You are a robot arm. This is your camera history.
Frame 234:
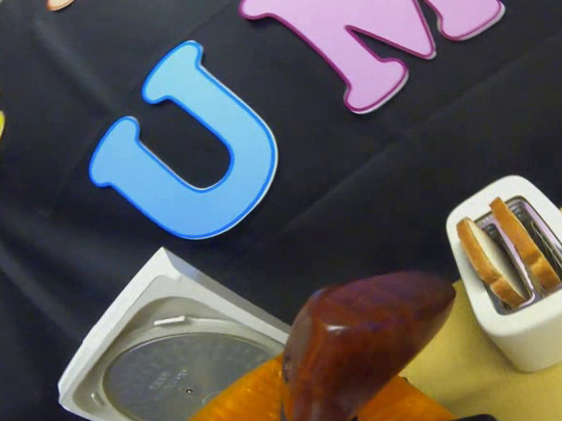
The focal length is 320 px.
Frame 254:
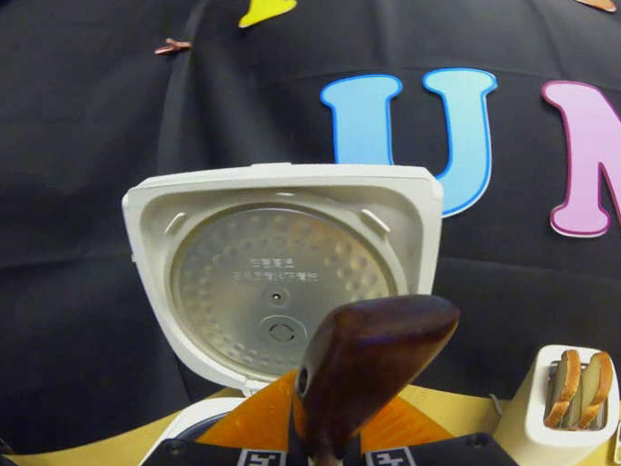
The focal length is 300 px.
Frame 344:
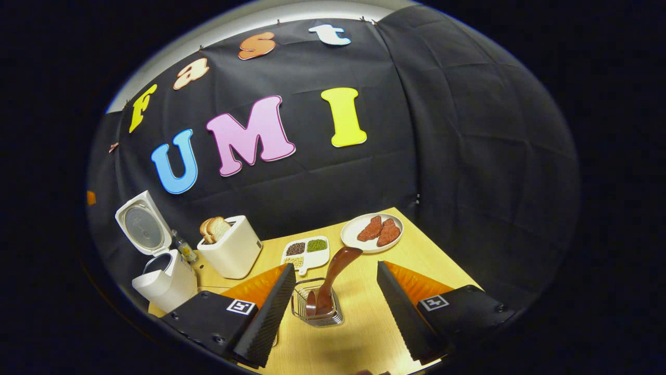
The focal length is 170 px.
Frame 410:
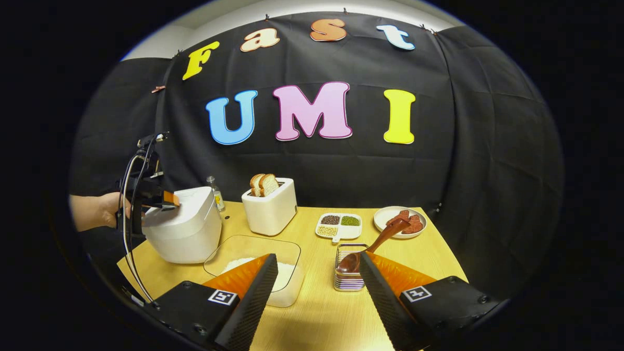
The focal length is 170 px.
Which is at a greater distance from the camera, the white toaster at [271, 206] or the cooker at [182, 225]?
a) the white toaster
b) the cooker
a
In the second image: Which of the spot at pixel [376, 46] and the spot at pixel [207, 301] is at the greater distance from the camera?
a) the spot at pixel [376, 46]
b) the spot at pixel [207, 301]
a
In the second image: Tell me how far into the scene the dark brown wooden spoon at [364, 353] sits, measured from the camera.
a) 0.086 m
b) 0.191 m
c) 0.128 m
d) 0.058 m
d
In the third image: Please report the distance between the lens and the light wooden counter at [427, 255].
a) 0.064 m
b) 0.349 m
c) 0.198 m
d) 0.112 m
b
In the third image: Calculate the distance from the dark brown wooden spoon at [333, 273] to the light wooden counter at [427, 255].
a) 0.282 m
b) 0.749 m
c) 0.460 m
a
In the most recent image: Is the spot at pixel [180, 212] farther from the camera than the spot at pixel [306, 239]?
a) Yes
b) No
b
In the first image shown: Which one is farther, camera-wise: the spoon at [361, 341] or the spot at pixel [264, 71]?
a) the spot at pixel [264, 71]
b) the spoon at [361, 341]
a
